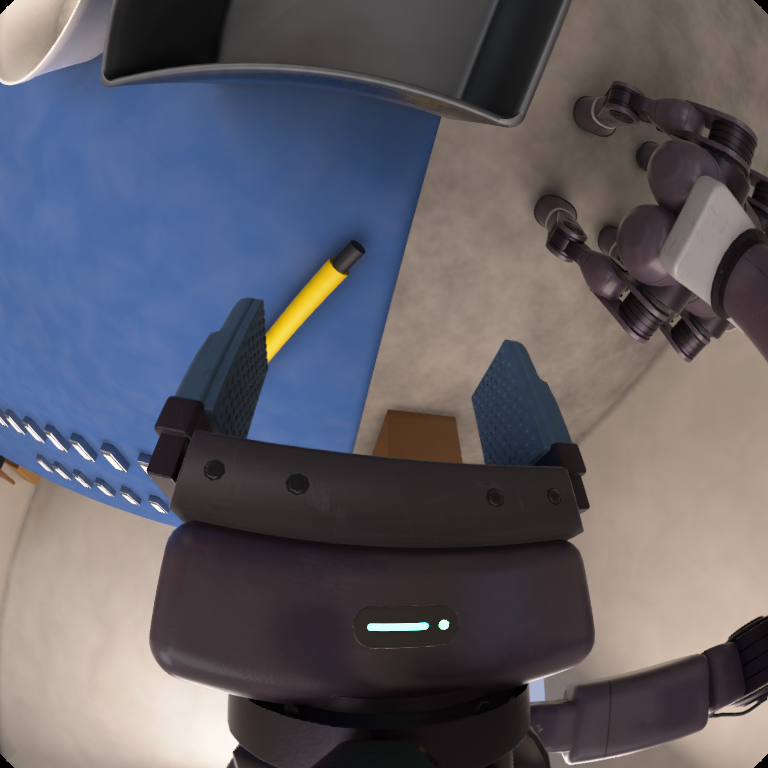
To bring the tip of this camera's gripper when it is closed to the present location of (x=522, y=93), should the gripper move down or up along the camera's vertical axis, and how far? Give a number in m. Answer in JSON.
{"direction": "up", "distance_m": 0.072}

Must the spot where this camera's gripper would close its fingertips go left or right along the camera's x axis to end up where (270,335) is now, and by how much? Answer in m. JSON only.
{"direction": "left", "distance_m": 0.082}

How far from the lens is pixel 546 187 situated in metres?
0.752

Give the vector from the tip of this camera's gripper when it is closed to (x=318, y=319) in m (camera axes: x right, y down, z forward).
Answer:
(-0.047, -0.035, 0.100)

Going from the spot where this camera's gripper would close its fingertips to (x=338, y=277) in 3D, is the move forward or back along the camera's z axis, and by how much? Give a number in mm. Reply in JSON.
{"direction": "forward", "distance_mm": 58}

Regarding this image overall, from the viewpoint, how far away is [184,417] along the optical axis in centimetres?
6.9

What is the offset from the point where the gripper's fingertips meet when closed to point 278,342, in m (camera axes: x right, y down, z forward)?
(-0.076, -0.018, 0.096)

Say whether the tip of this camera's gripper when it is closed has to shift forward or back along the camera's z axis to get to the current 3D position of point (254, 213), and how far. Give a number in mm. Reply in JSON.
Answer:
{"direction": "forward", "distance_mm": 37}

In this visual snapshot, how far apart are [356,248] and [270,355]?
0.358ft

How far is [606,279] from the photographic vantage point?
0.512 m

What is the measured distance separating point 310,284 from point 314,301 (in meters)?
0.012

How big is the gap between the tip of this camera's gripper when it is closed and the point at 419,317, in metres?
1.037

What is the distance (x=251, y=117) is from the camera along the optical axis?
123mm

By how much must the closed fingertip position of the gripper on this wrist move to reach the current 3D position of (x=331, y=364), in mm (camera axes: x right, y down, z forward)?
(-43, -4, 134)

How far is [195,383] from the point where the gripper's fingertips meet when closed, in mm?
74

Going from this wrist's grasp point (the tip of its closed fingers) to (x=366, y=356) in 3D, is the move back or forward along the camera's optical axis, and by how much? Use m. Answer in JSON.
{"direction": "forward", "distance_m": 0.128}

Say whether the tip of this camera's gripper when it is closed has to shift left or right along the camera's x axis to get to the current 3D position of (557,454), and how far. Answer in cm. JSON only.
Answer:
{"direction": "right", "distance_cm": 5.4}

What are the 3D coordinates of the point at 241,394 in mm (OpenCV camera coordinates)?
(-47, 3, 99)

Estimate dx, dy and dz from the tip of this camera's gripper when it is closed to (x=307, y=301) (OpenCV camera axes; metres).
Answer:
(-0.049, -0.041, 0.070)
